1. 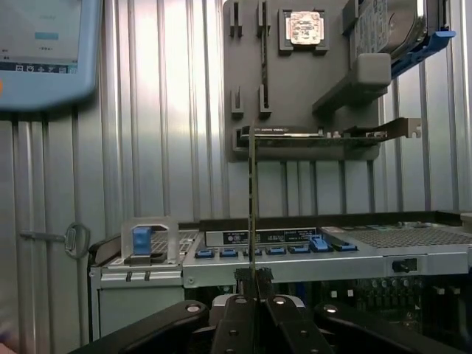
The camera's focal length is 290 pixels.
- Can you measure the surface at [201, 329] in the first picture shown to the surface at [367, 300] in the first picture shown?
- 13.7 in
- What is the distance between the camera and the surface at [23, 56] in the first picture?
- 13.8 in
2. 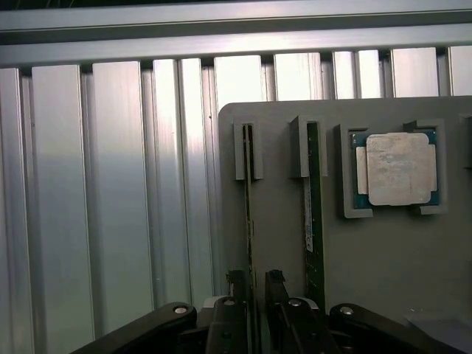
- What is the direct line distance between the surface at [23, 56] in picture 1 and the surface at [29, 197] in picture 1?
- 7.0 in
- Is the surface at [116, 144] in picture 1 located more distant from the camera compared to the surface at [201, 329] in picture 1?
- yep
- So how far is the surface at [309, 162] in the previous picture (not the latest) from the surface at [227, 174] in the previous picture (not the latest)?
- 4.4 in
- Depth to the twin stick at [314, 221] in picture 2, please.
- 6.5 in
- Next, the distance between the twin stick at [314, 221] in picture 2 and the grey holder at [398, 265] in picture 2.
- 2.8 in
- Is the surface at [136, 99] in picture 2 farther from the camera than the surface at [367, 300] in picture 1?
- nope
